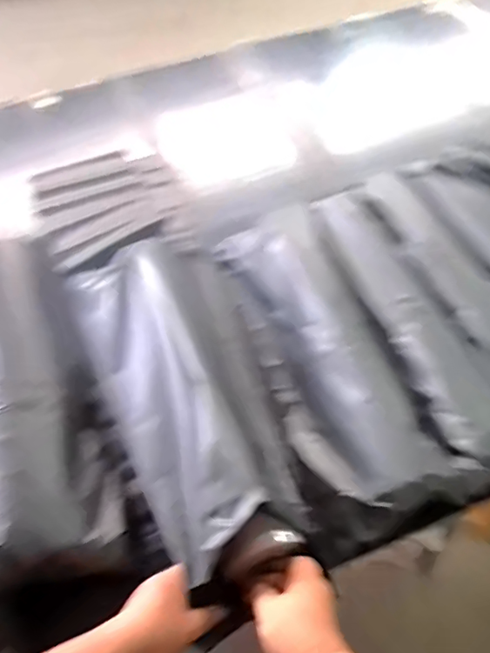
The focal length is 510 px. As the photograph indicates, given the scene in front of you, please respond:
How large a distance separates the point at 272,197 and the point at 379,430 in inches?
20.24

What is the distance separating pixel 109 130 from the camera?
4.625 ft

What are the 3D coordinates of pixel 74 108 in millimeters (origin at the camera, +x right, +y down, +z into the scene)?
(-397, -507, 1336)

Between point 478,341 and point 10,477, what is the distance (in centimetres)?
55.0

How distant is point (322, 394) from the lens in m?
0.61

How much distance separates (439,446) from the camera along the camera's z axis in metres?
0.54

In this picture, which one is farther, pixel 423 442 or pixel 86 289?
pixel 86 289

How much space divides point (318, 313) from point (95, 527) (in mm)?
373

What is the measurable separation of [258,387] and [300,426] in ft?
0.31

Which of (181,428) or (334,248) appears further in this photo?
(334,248)

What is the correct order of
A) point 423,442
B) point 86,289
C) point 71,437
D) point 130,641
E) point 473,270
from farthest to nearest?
point 86,289 > point 473,270 > point 71,437 > point 423,442 > point 130,641

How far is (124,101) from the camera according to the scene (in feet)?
4.57

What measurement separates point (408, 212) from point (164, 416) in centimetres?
47.4

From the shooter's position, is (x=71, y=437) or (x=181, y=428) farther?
(x=71, y=437)

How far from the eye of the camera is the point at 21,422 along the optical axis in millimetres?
589

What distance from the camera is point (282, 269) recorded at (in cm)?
76.3

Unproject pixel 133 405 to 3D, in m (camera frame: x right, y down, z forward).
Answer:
(-0.133, 0.097, 0.622)

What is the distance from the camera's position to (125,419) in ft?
2.05

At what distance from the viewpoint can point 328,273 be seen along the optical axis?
0.71 metres

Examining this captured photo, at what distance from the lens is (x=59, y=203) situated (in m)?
1.05

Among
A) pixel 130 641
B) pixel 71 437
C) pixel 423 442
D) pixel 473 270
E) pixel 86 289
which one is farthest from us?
pixel 86 289

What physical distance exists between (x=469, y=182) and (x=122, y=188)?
2.028 ft

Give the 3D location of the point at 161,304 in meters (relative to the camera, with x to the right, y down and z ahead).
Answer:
(-0.104, -0.025, 0.671)
